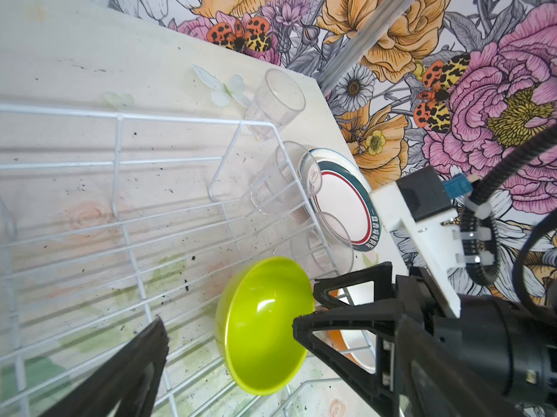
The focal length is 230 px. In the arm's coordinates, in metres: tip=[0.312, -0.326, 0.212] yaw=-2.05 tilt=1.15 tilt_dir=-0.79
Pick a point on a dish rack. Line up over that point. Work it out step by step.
Dish rack: at (91, 249)
Spot straight below the gripper: (164, 356)
Error right in the picture: about -0.089 m
Error up in the picture: about 0.081 m
Picture right, in the arm's axes = (cos(yaw), sin(yaw)) = (cos(-2.05), sin(-2.05)) = (-0.461, -0.887)
Picture up, in the arm's axes = (-sin(yaw), cos(yaw)) = (0.887, -0.461)
Move = error right * picture right + error up * picture up = -0.089 * (-0.461, -0.887) + 0.081 * (0.887, -0.461) = (0.113, 0.042) m
New position = tip + move = (0.312, -0.326) + (0.113, 0.042) = (0.425, -0.284) m
Distance to move = sqrt(0.113^2 + 0.042^2) = 0.121 m
Already lined up (within 0.02 m)? 0.121 >= 0.02, so no
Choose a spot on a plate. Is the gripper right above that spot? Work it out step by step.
Plate: at (341, 198)
Spot straight below the gripper: (164, 356)
Error right in the picture: about 0.254 m
Error up in the picture: about 0.247 m
Picture right, in the arm's axes = (cos(yaw), sin(yaw)) = (cos(-2.05), sin(-2.05)) = (-0.461, -0.887)
Picture up, in the arm's axes = (-sin(yaw), cos(yaw)) = (0.887, -0.461)
Move = error right * picture right + error up * picture up = 0.254 * (-0.461, -0.887) + 0.247 * (0.887, -0.461) = (0.102, -0.339) m
New position = tip + move = (0.312, -0.326) + (0.102, -0.339) = (0.414, -0.665) m
Distance to move = sqrt(0.102^2 + (-0.339)^2) = 0.354 m
Lined up (within 0.02 m)? 0.354 >= 0.02, so no
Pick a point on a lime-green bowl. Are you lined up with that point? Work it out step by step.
Lime-green bowl: at (267, 296)
Spot straight below the gripper: (164, 356)
Error right in the picture: about 0.079 m
Error up in the picture: about 0.051 m
Picture right, in the arm's axes = (cos(yaw), sin(yaw)) = (cos(-2.05), sin(-2.05)) = (-0.461, -0.887)
Picture up, in the arm's axes = (-sin(yaw), cos(yaw)) = (0.887, -0.461)
Move = error right * picture right + error up * picture up = 0.079 * (-0.461, -0.887) + 0.051 * (0.887, -0.461) = (0.009, -0.094) m
New position = tip + move = (0.312, -0.326) + (0.009, -0.094) = (0.321, -0.420) m
Distance to move = sqrt(0.009^2 + (-0.094)^2) = 0.094 m
Lined up (within 0.02 m)? 0.094 >= 0.02, so no
